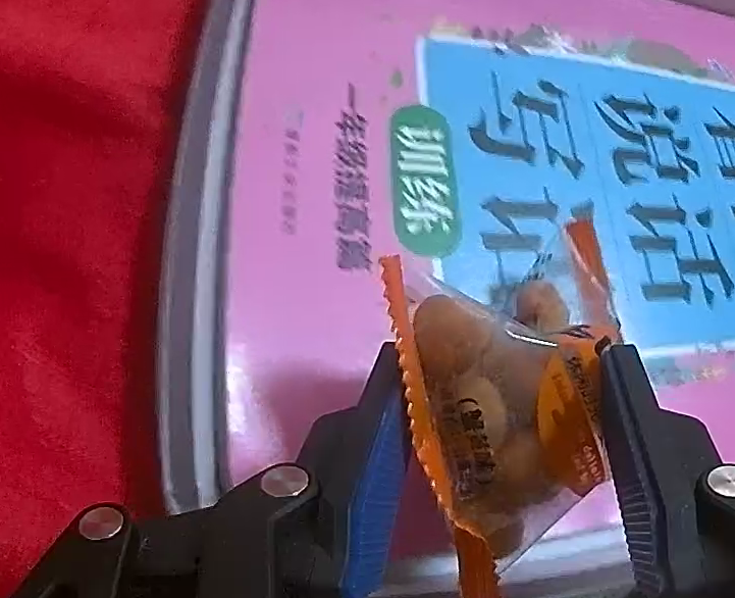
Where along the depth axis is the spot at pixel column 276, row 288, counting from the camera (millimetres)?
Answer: 162 mm from the camera.
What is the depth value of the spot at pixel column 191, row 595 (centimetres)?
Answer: 8 cm from the camera.
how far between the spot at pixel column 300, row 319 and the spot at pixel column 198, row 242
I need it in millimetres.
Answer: Close to 32 mm.
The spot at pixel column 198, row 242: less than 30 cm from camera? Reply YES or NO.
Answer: YES.
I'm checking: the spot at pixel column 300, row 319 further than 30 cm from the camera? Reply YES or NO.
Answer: NO.
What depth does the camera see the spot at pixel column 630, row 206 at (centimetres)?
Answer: Depth: 19 cm.
